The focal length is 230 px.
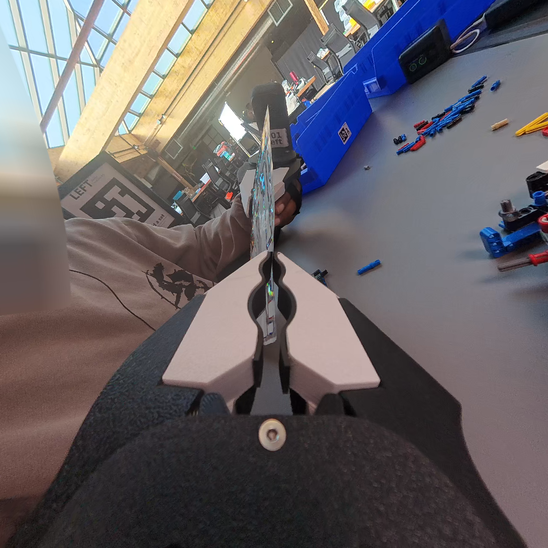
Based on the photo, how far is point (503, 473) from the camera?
0.102 m

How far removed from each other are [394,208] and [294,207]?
5.93 inches

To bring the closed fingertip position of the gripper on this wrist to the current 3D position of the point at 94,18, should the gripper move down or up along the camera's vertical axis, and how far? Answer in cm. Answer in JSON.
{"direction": "up", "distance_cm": 433.5}

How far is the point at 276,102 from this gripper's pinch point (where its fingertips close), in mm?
258

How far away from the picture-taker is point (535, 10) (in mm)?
327

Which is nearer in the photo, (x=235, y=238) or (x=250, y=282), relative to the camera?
(x=250, y=282)

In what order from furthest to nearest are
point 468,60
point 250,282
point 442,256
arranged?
1. point 468,60
2. point 442,256
3. point 250,282

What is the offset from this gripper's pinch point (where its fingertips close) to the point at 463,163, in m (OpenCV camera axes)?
(0.197, -0.100, 0.086)

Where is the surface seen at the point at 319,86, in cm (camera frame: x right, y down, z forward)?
(97.8, -405.7, 497.1)

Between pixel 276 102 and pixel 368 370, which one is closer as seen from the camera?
pixel 368 370

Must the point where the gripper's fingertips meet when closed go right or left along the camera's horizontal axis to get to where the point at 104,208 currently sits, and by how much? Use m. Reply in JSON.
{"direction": "left", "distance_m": 0.540}

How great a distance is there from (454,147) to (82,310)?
0.486 meters

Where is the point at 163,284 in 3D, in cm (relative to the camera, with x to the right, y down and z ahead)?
(-19.3, 1.8, 40.2)

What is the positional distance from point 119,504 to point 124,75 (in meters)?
6.363

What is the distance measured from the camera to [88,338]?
10.78 inches

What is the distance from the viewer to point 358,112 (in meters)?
0.522

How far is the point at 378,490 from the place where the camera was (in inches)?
1.66

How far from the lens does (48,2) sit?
4.053 m

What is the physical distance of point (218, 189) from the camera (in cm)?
459.1

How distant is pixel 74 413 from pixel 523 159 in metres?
0.470

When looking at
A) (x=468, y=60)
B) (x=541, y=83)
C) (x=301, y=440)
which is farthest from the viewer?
(x=468, y=60)

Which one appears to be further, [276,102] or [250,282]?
[276,102]

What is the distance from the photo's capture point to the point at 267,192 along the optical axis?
0.159m

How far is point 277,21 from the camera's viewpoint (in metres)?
4.973

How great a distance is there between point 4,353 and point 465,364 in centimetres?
38.9

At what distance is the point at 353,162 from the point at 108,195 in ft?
2.454

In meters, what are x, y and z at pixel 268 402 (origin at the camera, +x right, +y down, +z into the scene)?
(-0.005, 0.123, 0.222)
